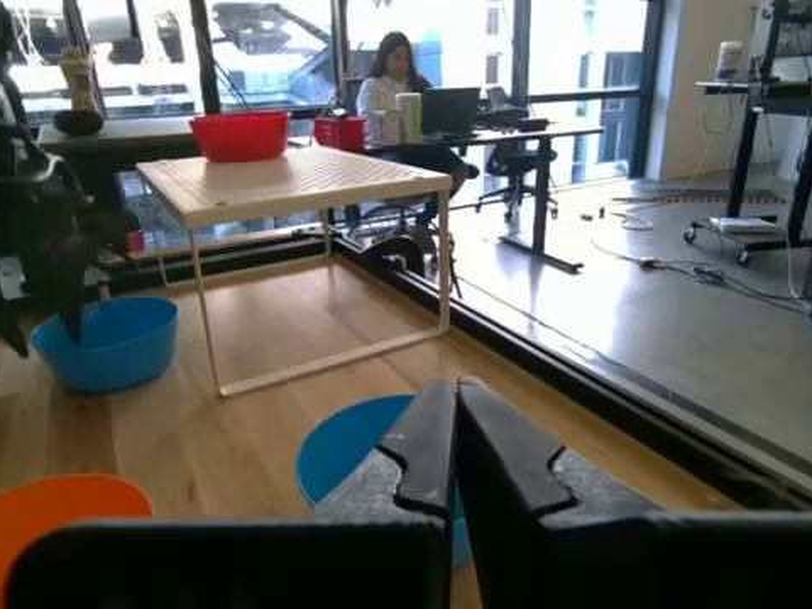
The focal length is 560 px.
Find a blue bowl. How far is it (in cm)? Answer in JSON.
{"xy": [119, 356], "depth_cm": 44.3}
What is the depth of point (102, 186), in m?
1.098
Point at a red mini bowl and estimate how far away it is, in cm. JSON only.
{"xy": [239, 136], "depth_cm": 61.6}
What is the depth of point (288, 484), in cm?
35.2
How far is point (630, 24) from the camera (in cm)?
434.5
